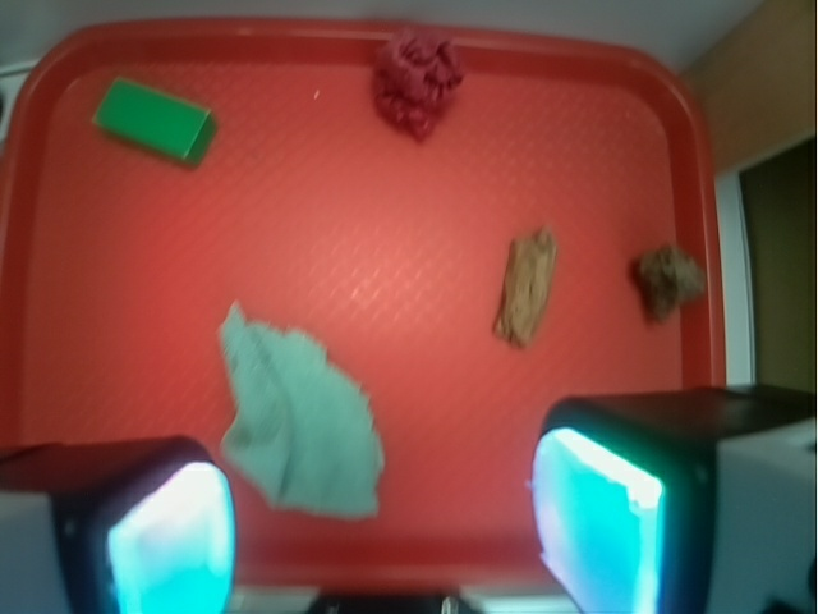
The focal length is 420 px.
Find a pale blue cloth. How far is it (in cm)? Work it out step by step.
Pixel: (300, 417)
Endpoints: (301, 332), (303, 511)
Size in pixels = √((303 - 301)² + (511 - 332)²) = 179 px
Physical size ≈ 9.0 cm
Depth = focal length · physical size / size in pixels = 420 · 9.0 / 179 = 21.1 cm
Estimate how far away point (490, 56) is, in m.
0.237
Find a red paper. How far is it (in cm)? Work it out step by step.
Pixel: (417, 81)
Endpoints: (391, 123), (437, 35)
Size in pixels = √((437 - 391)² + (123 - 35)²) = 99 px
Physical size ≈ 5.2 cm
Depth = focal length · physical size / size in pixels = 420 · 5.2 / 99 = 22.1 cm
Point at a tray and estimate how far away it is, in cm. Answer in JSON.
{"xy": [382, 255], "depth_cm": 23.3}
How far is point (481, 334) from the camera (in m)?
0.233
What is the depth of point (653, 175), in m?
0.249
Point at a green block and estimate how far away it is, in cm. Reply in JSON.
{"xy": [155, 122], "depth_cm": 22.1}
